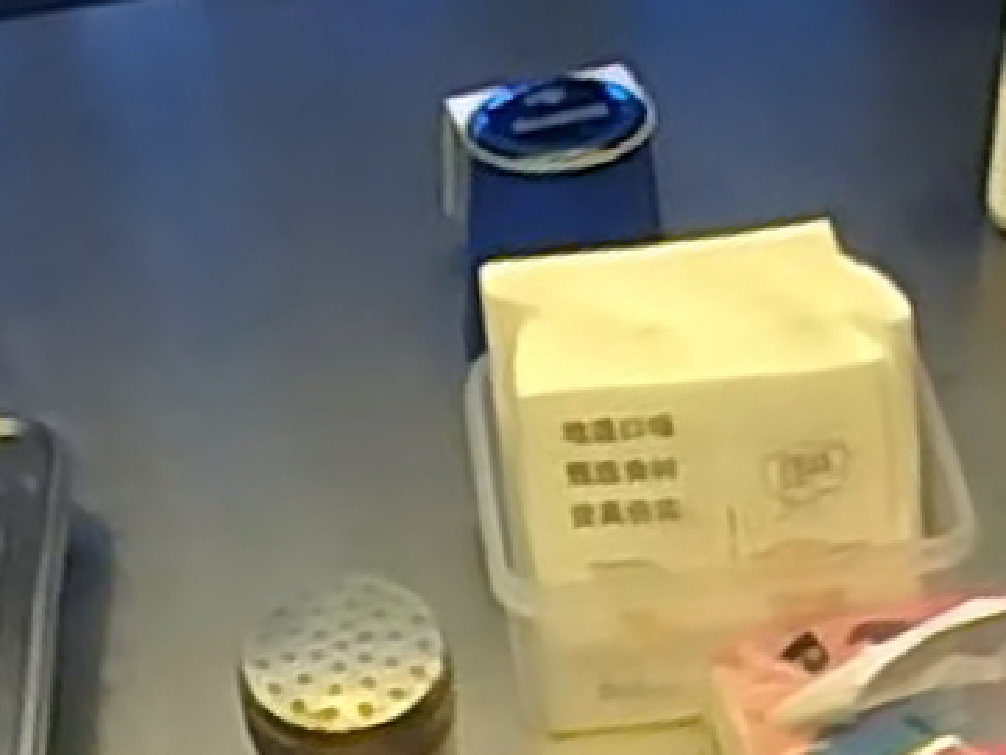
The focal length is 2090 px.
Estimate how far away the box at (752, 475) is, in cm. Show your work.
Edge pixels: (477, 524), (960, 458)
Actual span ~ 18.3 cm
Apparent span = sqrt((960 - 477)**2 + (524 - 458)**2) = 487 px
Distance = focal length * actual span / apparent span = 2090 * 18.3 / 487 = 78.5 cm
